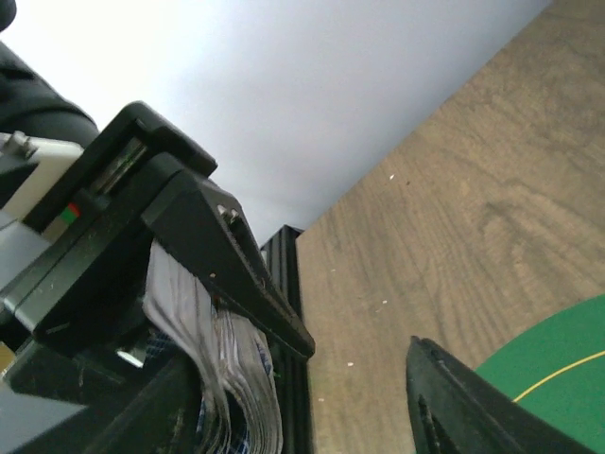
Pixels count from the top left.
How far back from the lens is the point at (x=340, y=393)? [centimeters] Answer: 40 cm
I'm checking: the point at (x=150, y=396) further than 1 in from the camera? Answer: yep
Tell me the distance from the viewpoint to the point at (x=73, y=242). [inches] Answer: 4 in
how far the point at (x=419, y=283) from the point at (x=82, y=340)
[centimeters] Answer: 33 cm
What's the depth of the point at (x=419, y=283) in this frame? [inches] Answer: 15 in
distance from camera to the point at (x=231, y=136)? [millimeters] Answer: 605 mm
